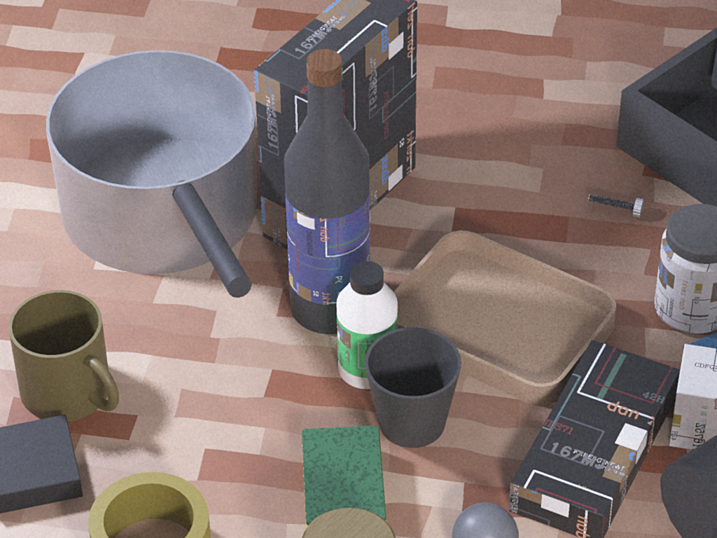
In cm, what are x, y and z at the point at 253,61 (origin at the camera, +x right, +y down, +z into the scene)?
(-11.1, -21.9, 239.2)

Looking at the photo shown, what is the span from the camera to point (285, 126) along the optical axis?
6.808 feet

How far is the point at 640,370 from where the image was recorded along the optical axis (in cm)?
202.3

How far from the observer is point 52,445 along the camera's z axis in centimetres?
198.6

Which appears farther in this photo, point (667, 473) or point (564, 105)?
point (564, 105)

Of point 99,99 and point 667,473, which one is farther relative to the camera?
point 99,99

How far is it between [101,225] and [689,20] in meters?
0.706

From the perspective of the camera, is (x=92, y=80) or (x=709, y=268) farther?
(x=92, y=80)

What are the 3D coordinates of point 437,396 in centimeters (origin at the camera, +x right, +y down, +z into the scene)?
(6.8, 11.1, 195.5)

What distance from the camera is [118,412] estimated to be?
2.047m

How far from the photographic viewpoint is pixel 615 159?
2.280 meters

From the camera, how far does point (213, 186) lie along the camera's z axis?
83.29 inches

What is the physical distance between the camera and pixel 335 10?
211.2cm

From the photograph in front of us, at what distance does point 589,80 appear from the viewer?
236.6 cm

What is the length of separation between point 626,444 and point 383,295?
251 mm

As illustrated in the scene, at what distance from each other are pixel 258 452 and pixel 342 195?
24.1 cm

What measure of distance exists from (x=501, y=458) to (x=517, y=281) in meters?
0.218
